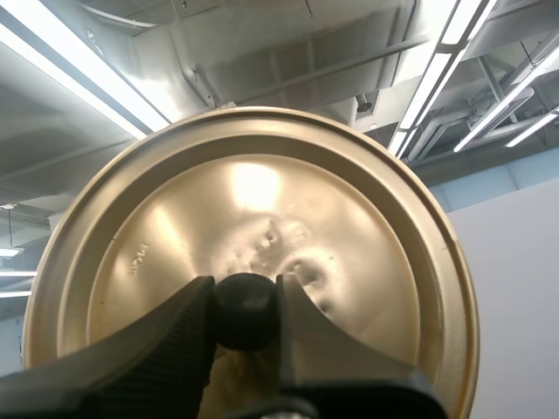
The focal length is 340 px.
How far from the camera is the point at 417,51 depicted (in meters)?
2.302

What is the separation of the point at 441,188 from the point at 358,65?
165.46 inches

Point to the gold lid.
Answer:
(263, 193)

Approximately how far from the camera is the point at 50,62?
4.556 ft

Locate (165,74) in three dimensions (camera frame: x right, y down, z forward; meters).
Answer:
(-0.718, -0.802, 2.019)

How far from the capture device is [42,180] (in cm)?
275.1

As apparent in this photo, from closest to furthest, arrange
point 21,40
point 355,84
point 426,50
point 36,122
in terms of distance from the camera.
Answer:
1. point 21,40
2. point 36,122
3. point 426,50
4. point 355,84

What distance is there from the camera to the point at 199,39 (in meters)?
1.980

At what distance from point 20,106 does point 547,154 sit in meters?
6.954

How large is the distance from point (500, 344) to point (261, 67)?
2.006 metres

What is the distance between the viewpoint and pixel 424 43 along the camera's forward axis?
2209 mm

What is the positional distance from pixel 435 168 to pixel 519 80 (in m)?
2.324

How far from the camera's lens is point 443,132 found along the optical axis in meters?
5.143

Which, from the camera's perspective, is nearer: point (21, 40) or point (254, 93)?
point (21, 40)

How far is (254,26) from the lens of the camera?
1.879 metres

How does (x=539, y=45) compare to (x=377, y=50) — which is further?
(x=539, y=45)

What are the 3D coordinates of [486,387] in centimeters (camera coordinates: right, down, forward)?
(28.8, 25.6, 48.0)

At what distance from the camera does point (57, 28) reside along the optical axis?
1271 mm
